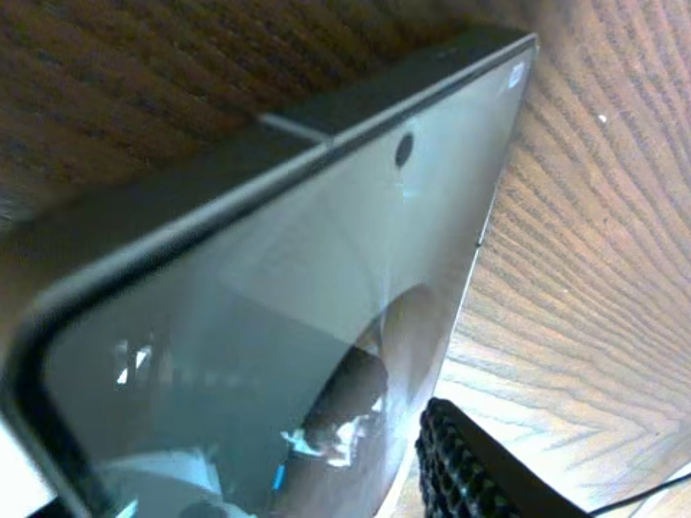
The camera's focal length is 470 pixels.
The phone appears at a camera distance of 65 mm.
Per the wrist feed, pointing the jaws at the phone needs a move up.
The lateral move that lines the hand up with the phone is 15 mm to the left.
